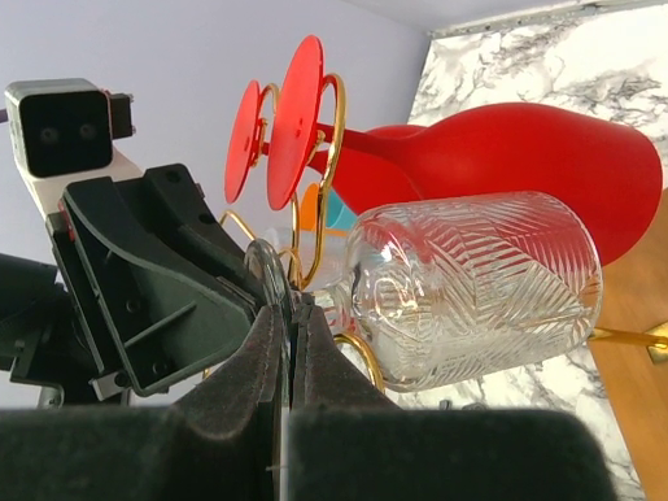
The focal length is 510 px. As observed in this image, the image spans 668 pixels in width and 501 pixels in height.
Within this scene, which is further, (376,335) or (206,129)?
(206,129)

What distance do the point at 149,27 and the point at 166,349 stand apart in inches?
26.48

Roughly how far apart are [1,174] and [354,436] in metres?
0.858

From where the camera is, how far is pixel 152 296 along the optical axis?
213mm

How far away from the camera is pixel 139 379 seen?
207 mm

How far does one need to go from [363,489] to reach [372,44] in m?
0.898

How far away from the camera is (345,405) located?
0.076m

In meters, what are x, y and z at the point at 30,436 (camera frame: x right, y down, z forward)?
(-0.020, 0.012, 0.032)

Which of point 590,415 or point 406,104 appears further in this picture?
point 406,104

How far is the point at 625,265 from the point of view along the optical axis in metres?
0.424

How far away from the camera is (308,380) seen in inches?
3.45

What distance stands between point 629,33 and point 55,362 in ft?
1.816

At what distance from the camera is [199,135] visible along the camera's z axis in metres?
0.805

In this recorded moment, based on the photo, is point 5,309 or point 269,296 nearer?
point 269,296

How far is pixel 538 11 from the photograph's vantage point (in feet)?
1.981

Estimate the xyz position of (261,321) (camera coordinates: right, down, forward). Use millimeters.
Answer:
(-18, 17, 125)

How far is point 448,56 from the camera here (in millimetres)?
772
